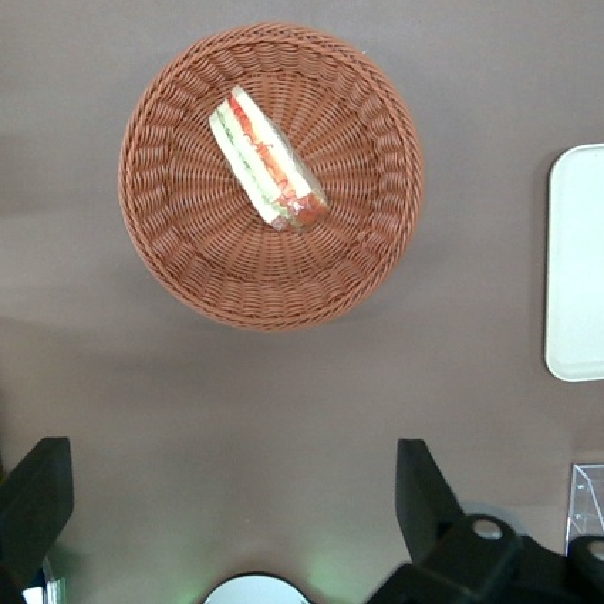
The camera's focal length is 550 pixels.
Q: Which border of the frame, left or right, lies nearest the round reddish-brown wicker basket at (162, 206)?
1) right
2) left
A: 2) left
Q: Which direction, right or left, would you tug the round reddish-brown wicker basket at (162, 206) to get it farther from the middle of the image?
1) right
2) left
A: 2) left
